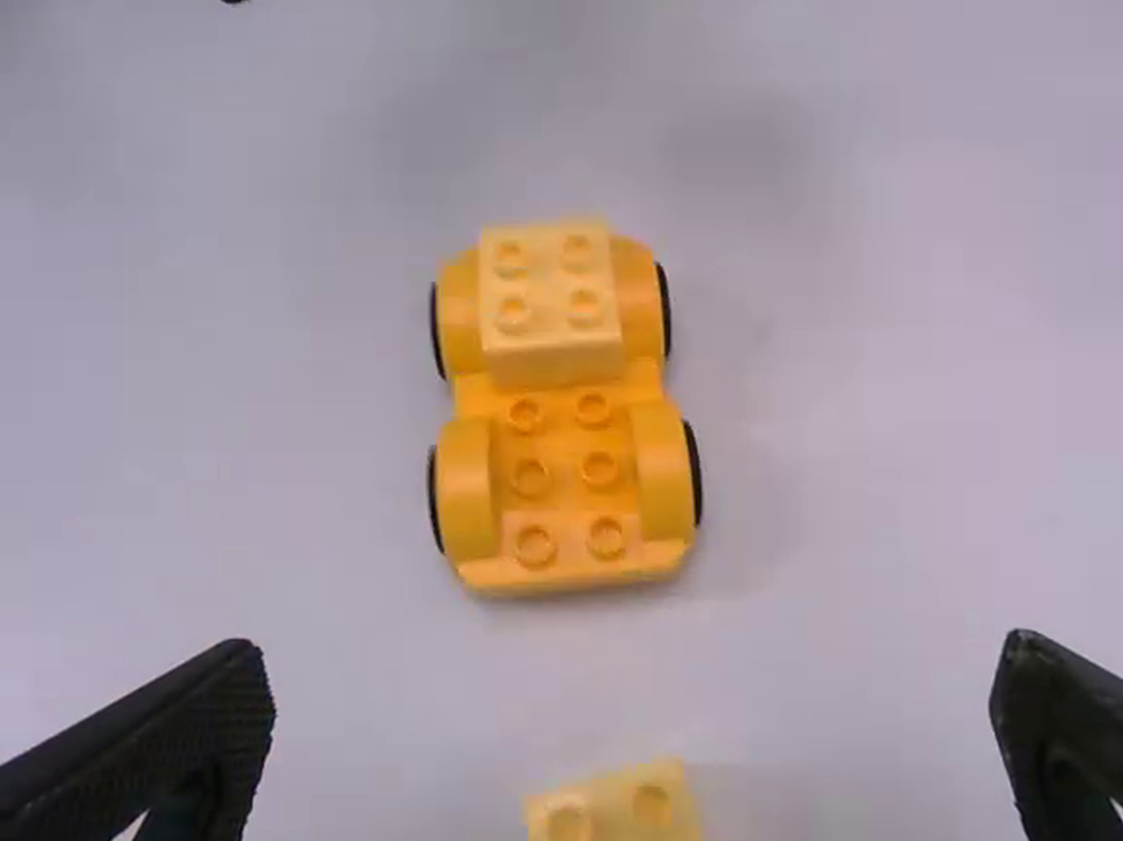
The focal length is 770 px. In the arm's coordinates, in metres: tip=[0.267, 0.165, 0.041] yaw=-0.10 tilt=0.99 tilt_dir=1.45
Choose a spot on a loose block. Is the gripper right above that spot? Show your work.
Loose block: at (616, 814)
Spot straight below the gripper: (621, 753)
Error right in the picture ≈ -0.002 m
Error up in the picture ≈ -0.012 m
Picture right, in the arm's axes = (cos(yaw), sin(yaw)) = (cos(-0.10), sin(-0.10)) = (0.995, -0.100)
Picture up, in the arm's axes = (-sin(yaw), cos(yaw)) = (0.100, 0.995)
Move = error right × picture right + error up × picture up = -0.002 × (0.995, -0.100) + (-0.012) × (0.100, 0.995) = (-0.003, -0.012) m
Target = tip + move = (0.267, 0.165) + (-0.003, -0.012) = (0.264, 0.153) m
Distance to move = √((-0.003)² + (-0.012)²) = 0.012 m
Lined up (within 0.02 m)? 0.012 < 0.02, so yes
